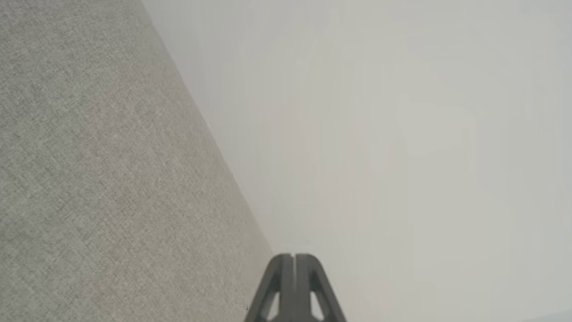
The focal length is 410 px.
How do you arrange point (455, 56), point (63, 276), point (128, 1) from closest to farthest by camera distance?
1. point (63, 276)
2. point (128, 1)
3. point (455, 56)

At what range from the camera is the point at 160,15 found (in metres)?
0.55

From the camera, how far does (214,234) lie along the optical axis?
14.07 inches

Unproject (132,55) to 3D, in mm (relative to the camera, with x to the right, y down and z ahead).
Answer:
(-124, -85, 345)

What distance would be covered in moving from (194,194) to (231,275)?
77 millimetres

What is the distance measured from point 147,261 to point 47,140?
0.09m

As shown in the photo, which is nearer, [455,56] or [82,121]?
[82,121]

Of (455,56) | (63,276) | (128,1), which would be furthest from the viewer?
(455,56)

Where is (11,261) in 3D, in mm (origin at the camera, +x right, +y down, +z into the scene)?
(-119, 43, 177)

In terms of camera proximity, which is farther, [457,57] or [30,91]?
[457,57]

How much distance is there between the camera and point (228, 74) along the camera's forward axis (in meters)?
0.58

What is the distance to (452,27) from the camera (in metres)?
0.51

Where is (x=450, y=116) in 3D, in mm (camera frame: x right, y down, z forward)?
(221, -59, 556)

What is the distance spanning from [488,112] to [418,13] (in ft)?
0.53

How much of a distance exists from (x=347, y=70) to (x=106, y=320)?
0.43 metres

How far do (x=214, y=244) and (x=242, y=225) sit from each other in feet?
0.25

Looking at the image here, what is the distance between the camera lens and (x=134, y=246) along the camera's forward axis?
253 mm

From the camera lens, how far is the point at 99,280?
0.715 ft

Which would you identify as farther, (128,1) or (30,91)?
(128,1)

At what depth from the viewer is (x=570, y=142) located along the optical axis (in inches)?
21.36

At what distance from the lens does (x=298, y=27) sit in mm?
537

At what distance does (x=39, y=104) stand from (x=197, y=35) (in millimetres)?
361

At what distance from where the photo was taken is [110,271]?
0.23 metres
